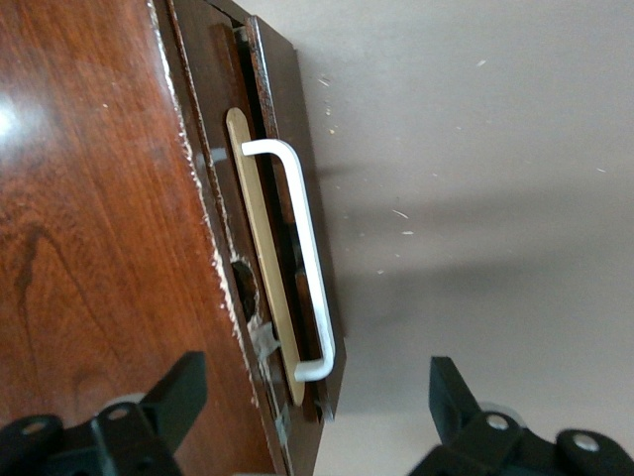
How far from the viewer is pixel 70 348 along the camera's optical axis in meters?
0.232

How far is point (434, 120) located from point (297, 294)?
20.7cm

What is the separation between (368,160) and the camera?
1.224 ft

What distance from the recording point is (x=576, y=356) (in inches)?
15.50

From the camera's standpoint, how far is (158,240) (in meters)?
0.199

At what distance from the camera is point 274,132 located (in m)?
0.263

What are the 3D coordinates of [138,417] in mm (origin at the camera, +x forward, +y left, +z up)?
(110, 52, -50)

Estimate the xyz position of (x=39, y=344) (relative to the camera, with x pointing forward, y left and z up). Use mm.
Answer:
(236, 174, -63)

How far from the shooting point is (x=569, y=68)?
32.2cm

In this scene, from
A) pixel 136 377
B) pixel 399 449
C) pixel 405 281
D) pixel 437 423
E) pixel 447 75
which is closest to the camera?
pixel 437 423

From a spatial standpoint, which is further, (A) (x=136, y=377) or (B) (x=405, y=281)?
(B) (x=405, y=281)

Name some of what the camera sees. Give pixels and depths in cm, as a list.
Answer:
- pale strip (260, 247): 23.0 cm
- handle (310, 255): 24.1 cm

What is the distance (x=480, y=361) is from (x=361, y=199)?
0.719ft

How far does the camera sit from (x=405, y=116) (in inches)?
14.00

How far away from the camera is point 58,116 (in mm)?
188

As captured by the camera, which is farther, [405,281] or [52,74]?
[405,281]

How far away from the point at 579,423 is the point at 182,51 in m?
0.509

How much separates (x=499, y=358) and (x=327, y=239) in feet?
0.738
